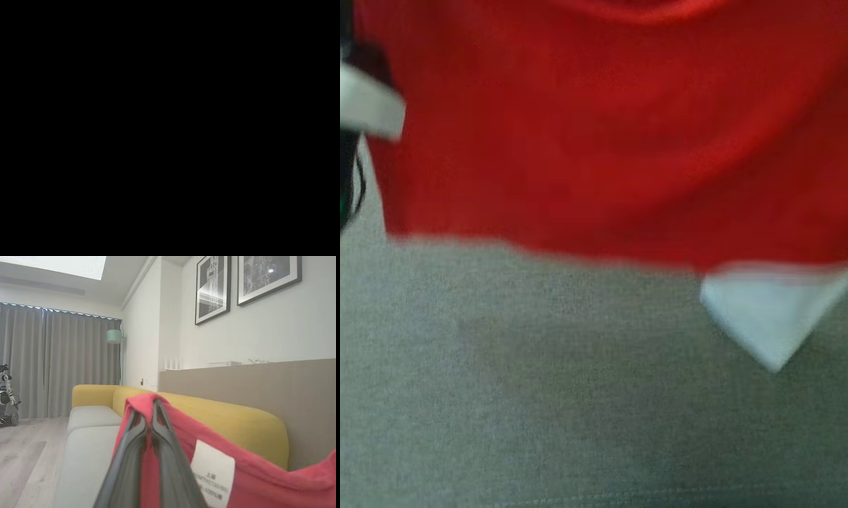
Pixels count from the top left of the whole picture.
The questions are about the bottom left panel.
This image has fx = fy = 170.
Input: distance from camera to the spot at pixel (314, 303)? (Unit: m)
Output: Maybe 0.952 m.
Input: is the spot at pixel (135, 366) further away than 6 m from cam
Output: No.
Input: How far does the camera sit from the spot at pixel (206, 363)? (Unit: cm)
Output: It's 166.8 cm away.
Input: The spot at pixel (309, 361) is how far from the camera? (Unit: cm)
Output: 72.6 cm.
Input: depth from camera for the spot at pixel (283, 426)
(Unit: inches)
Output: Around 29.0 in.
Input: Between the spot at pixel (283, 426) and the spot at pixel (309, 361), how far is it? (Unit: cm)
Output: About 27.5 cm.
